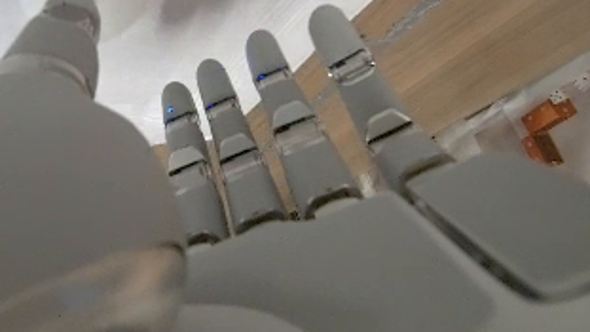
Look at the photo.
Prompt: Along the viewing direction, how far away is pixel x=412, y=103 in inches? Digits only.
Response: 18.7

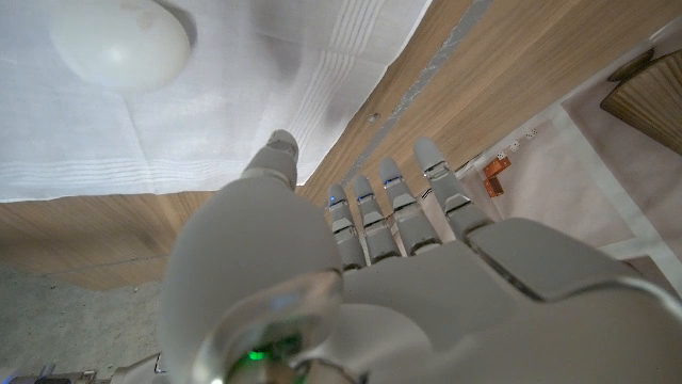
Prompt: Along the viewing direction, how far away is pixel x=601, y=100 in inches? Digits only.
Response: 12.5

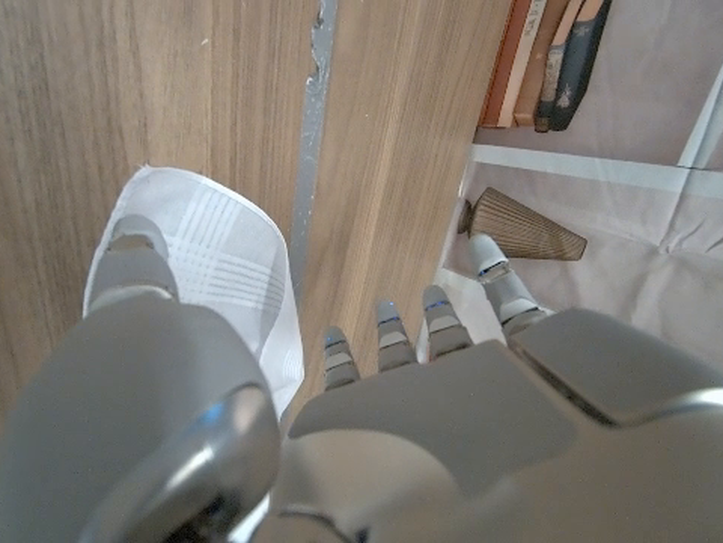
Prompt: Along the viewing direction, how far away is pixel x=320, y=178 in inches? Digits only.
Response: 9.8

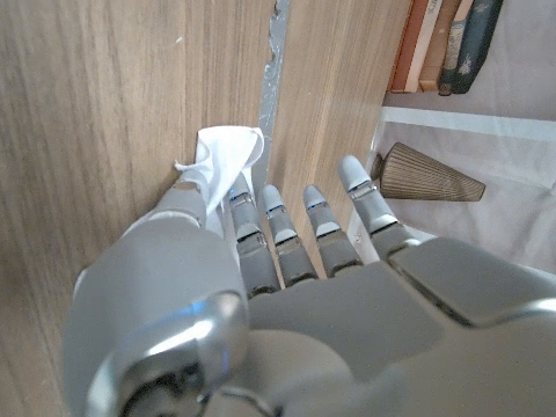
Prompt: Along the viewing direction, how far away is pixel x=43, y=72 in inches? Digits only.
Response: 3.2

